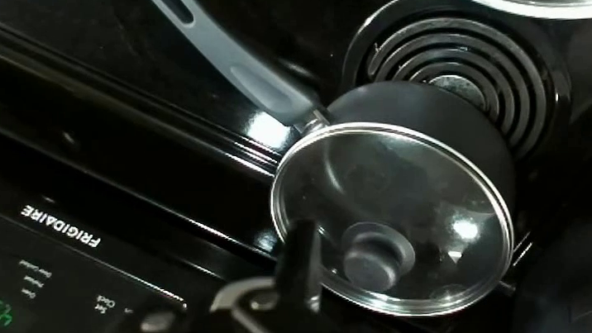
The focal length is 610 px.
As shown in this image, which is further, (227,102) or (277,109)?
(227,102)

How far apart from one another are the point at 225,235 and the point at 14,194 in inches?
6.51

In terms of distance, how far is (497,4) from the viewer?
35.4 cm

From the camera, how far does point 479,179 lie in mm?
403

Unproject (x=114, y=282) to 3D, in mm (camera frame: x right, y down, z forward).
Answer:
(-136, 88, 478)

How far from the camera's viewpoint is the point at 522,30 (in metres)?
0.428

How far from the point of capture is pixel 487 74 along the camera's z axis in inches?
18.03

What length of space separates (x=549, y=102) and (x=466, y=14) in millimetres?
95

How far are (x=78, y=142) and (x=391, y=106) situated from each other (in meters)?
0.384

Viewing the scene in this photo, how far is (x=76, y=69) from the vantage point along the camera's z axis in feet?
2.047

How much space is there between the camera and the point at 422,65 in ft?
1.552

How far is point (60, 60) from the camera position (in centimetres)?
62.6

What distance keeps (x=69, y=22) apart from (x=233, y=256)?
26.8cm

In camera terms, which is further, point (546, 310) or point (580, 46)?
point (546, 310)

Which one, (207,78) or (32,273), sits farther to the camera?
(207,78)

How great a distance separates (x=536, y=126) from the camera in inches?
18.27

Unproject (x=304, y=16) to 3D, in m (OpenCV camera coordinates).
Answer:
(0.008, -0.121, 0.496)

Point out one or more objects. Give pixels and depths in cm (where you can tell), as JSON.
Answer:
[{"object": "small round glass lid", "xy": [412, 185]}, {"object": "small pot", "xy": [427, 103], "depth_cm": 43.4}]
